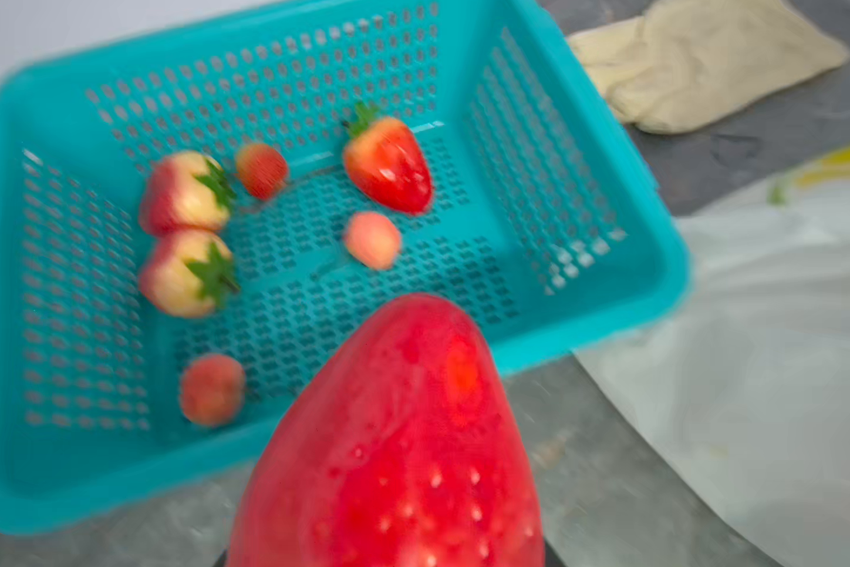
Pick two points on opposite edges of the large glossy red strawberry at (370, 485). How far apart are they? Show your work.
True size ≈ 5.1 cm
Edges: (248, 485), (533, 485)
Apparent size = 533 − 248 = 285 px
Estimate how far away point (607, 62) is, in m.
0.372
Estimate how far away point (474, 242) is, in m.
0.321
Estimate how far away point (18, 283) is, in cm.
21.1
